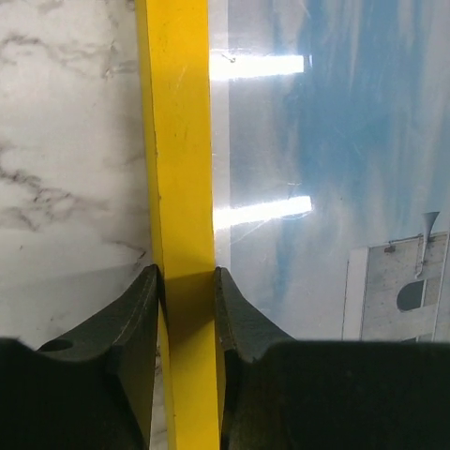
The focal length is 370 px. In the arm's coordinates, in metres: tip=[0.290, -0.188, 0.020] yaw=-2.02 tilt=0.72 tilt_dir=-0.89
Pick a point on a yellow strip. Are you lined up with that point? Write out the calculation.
Yellow strip: at (172, 25)
Going straight down, the gripper lands at: (187, 276)
Gap right in the picture ≈ -0.007 m
Gap up in the picture ≈ 0.089 m
Picture right, in the arm's axes = (cos(yaw), sin(yaw)) = (cos(-2.02), sin(-2.02)) = (-0.434, -0.901)
Picture up, in the arm's axes = (-sin(yaw), cos(yaw)) = (0.901, -0.434)
Move = gap right × picture right + gap up × picture up = -0.007 × (-0.434, -0.901) + 0.089 × (0.901, -0.434) = (0.083, -0.032) m
New position = tip + move = (0.290, -0.188) + (0.083, -0.032) = (0.373, -0.220) m
Length of the move = √(0.083² + (-0.032)²) = 0.089 m
Lined up (within 0.02 m)? 0.089 ≥ 0.02, so no
